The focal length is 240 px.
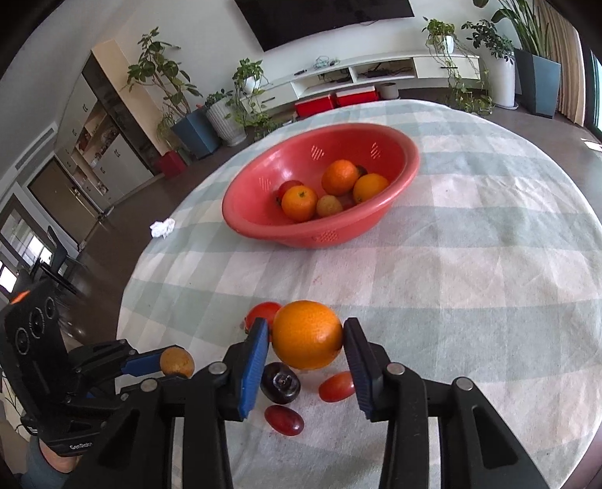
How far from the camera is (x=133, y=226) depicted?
2.24 m

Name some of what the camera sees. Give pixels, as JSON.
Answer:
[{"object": "red bowl", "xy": [343, 227]}]

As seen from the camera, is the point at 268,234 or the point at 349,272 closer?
the point at 268,234

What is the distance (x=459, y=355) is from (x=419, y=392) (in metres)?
0.09

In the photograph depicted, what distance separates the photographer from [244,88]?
1805 millimetres

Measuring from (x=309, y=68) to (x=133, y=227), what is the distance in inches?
96.23

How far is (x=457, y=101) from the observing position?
122.3cm

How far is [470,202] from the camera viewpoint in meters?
0.19

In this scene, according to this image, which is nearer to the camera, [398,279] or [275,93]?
[398,279]

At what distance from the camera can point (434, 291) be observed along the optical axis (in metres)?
0.15

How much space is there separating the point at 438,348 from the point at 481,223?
12.2 centimetres

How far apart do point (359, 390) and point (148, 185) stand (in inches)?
156.25

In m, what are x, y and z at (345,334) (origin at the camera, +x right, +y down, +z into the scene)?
(0.022, 0.044, 0.110)

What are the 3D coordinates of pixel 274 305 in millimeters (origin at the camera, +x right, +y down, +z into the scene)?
(-20, 46, 174)

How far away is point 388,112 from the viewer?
389mm

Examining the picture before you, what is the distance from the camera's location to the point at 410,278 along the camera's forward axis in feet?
0.55

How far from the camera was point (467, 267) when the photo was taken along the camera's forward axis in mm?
151

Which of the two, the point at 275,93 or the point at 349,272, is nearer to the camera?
the point at 349,272
